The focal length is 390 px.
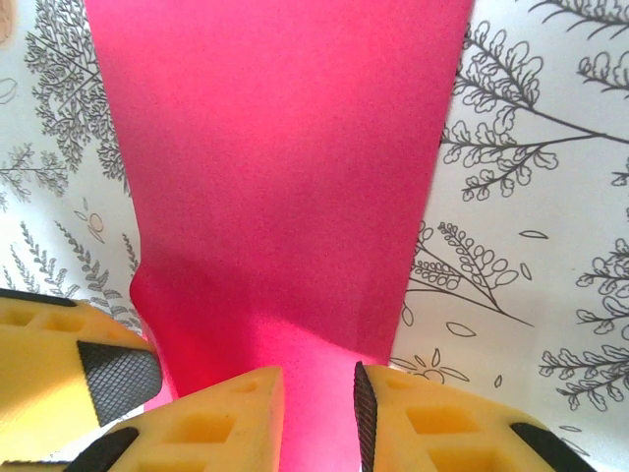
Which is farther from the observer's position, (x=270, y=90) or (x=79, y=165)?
(x=79, y=165)

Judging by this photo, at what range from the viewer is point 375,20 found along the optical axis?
0.081 meters

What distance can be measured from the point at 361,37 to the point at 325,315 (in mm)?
69

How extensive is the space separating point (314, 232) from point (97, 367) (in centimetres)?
7.2

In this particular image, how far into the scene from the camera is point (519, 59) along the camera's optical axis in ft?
0.233

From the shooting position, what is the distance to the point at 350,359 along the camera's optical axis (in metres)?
0.106

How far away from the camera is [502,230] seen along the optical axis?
0.262ft

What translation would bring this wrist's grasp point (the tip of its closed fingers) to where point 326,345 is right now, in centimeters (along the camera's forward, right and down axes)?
(1.5, 0.1, -0.5)

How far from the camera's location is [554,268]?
3.03 inches

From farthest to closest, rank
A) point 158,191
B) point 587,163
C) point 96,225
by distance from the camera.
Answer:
point 96,225
point 158,191
point 587,163

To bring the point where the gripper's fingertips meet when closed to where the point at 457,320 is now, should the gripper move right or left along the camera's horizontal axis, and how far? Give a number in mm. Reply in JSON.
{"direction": "right", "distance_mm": 31}

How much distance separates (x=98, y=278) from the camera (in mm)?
155

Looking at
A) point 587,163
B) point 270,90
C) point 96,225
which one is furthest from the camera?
point 96,225

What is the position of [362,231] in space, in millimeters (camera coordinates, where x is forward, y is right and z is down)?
(95, 11, -1)

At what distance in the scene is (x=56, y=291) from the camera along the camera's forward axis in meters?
0.174

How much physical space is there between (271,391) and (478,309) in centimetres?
4.9

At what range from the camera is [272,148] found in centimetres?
10.1

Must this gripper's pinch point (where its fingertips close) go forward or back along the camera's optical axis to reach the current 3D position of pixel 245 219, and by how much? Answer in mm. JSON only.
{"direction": "forward", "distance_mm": 17}

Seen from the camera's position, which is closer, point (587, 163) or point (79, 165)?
point (587, 163)

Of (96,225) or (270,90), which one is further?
(96,225)

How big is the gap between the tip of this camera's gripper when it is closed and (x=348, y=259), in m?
0.031

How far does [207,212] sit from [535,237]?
3.43 inches

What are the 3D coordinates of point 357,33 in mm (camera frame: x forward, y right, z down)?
(84, 9, -44)

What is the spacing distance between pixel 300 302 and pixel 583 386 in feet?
0.225

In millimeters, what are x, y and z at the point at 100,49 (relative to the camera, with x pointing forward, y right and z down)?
(121, -69, -59)

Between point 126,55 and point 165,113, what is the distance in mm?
22

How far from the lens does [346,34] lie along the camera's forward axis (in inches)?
3.34
